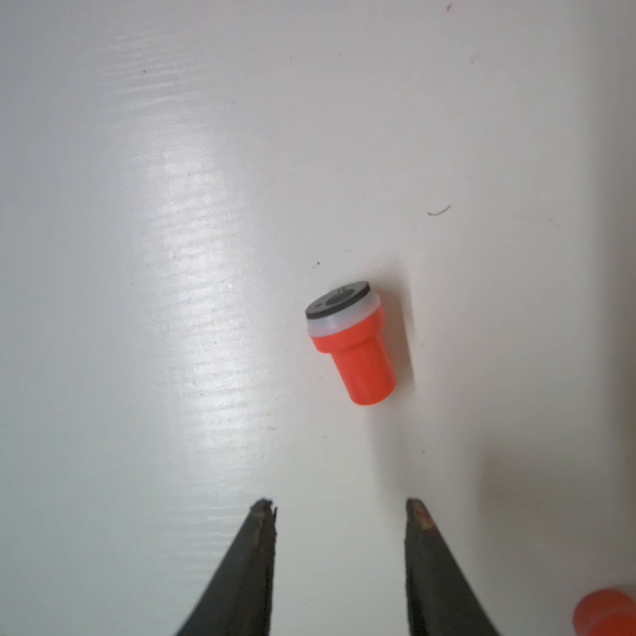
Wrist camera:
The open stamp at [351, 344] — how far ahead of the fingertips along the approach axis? Approximately 3.9cm.
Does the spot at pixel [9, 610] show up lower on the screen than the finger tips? Yes.
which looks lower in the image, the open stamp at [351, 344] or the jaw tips The jaw tips.
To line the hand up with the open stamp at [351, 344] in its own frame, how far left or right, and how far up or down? Right by 0.3cm, up by 2.9cm.
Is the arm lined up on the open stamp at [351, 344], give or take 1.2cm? no
